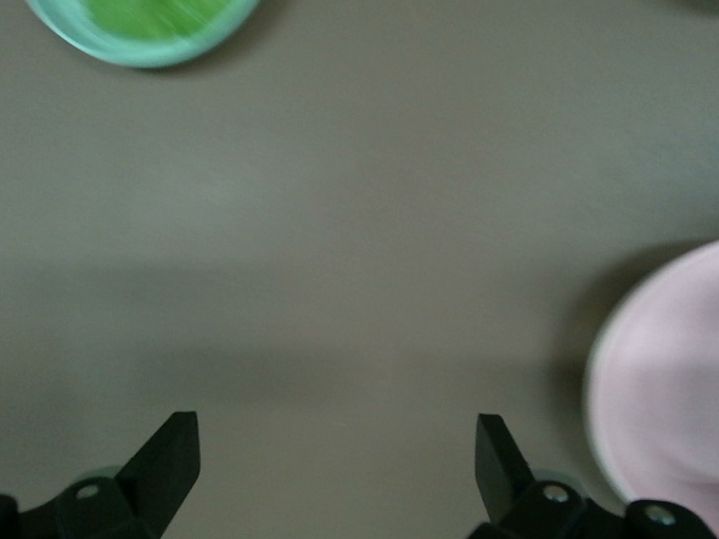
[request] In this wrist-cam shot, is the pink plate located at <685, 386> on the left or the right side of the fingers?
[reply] right
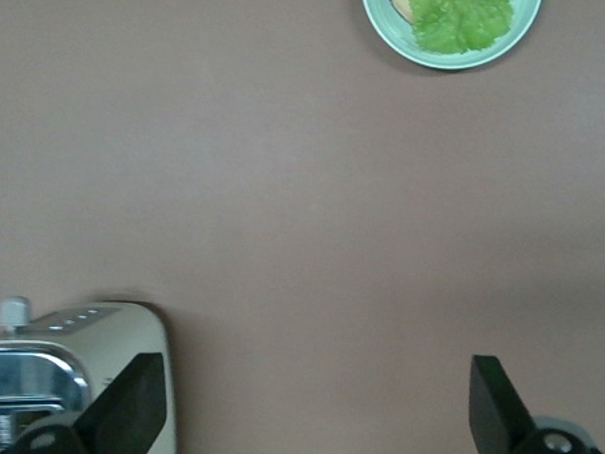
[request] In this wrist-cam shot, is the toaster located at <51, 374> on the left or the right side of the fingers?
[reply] left
